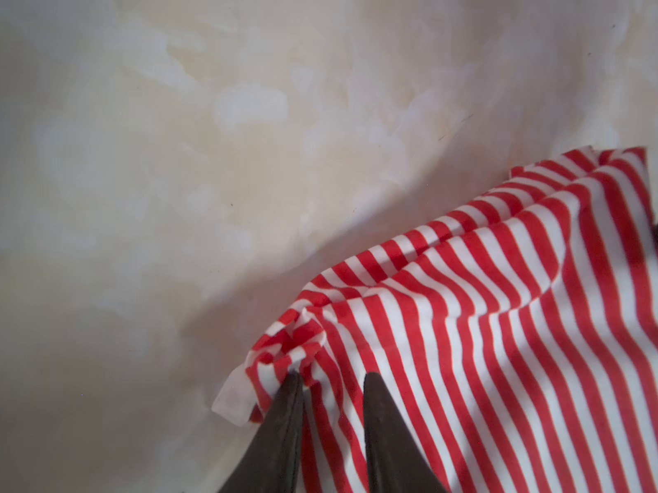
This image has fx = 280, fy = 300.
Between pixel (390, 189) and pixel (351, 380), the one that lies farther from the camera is pixel (390, 189).
